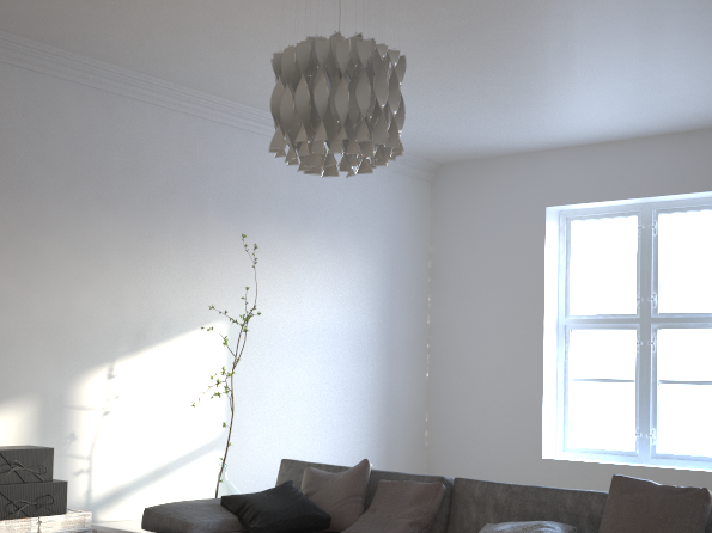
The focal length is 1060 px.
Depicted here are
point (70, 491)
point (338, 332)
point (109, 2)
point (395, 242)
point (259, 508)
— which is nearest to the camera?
point (109, 2)

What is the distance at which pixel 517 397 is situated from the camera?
741 cm

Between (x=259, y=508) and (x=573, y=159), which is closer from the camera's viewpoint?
(x=259, y=508)

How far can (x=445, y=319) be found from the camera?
7.82 m

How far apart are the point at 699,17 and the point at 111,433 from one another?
3439 millimetres

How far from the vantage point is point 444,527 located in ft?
16.4

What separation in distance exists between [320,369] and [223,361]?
905mm

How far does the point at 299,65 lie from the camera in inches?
105

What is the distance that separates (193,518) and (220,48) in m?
2.27

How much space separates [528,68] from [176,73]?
5.99 feet

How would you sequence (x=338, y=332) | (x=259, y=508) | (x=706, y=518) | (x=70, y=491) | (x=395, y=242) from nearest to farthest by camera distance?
(x=706, y=518)
(x=259, y=508)
(x=70, y=491)
(x=338, y=332)
(x=395, y=242)

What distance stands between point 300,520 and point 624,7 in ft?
8.77

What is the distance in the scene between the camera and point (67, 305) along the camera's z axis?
529 centimetres

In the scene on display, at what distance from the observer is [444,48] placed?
522cm

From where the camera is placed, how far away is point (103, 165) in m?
5.52

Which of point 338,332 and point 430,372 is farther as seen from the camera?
point 430,372

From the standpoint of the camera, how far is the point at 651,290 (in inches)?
281

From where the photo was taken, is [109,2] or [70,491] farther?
[70,491]

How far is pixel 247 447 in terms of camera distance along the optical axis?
6.30m

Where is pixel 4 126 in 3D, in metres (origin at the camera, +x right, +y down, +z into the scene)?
(-1.70, -0.68, 5.04)

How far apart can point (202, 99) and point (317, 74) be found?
3470 mm

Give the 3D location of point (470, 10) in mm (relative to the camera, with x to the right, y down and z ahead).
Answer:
(487, -1100, 4696)

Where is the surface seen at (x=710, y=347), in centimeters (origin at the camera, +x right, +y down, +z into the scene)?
(223, 52, 692)
